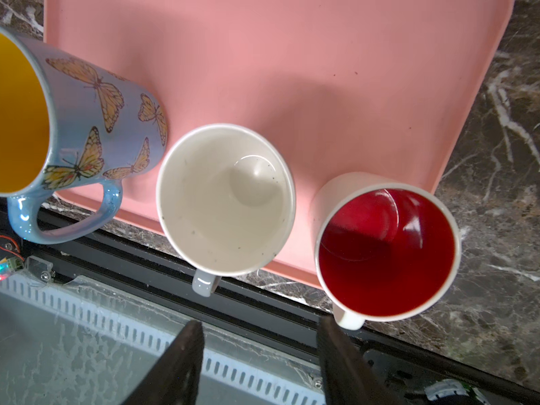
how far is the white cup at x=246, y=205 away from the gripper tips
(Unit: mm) 145 mm
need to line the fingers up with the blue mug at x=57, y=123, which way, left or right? left
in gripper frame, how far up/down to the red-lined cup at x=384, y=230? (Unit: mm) 30 mm down
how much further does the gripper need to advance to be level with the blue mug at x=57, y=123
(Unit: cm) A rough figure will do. 6 cm
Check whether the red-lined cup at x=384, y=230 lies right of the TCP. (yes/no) yes
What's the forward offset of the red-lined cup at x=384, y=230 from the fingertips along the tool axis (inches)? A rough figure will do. 5 in
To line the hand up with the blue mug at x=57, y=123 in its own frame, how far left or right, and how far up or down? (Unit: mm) 106 mm left / 68 mm up
